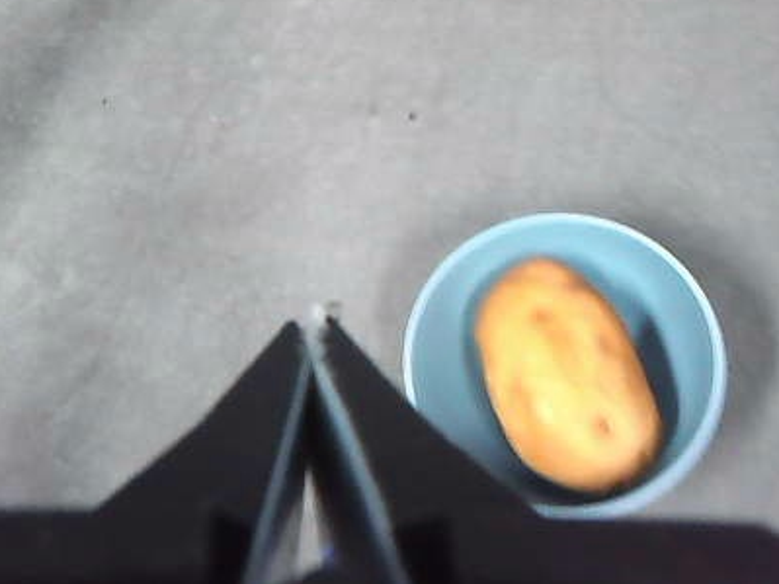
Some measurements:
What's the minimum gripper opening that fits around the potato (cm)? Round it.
About 6 cm.
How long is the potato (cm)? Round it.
About 9 cm.
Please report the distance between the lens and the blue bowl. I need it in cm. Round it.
About 38 cm.
